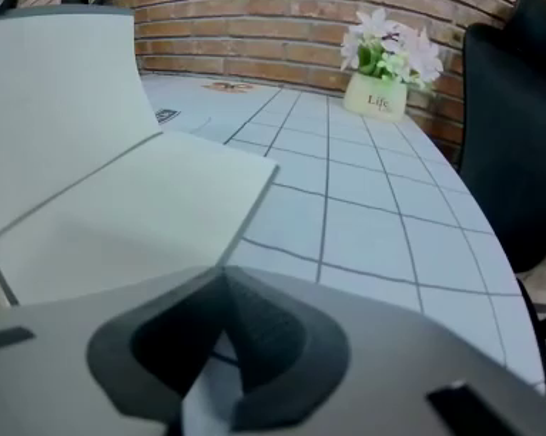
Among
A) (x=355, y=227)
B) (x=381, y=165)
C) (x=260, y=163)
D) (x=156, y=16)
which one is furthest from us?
(x=156, y=16)

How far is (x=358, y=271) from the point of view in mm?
142

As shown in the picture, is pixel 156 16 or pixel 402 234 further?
pixel 156 16

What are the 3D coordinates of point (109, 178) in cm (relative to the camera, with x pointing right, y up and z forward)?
(-14.1, 2.8, 14.9)

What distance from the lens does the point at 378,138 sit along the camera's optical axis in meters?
0.307

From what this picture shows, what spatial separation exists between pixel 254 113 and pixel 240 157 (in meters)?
0.161

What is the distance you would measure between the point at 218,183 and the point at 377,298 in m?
0.139

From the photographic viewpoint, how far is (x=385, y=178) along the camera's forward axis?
0.742ft

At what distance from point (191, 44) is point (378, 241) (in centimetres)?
71.6

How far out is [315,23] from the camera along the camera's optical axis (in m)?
0.407

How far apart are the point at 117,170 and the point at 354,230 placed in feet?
0.680

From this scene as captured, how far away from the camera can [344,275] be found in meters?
0.138

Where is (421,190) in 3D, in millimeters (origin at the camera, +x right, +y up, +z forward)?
(161, 22, 220)

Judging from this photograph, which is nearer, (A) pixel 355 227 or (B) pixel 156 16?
(A) pixel 355 227

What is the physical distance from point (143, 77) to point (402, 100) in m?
0.710

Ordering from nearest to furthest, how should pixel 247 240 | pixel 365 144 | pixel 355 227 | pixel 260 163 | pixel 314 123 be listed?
1. pixel 247 240
2. pixel 355 227
3. pixel 260 163
4. pixel 365 144
5. pixel 314 123

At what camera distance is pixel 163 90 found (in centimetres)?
38.8

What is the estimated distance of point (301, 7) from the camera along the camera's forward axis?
0.384m

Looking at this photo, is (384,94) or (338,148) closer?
(338,148)

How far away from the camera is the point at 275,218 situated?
164 mm

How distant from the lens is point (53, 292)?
0.097 m

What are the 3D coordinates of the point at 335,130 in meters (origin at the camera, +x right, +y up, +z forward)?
(0.100, 0.128, 0.310)

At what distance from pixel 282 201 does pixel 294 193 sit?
1.6 cm
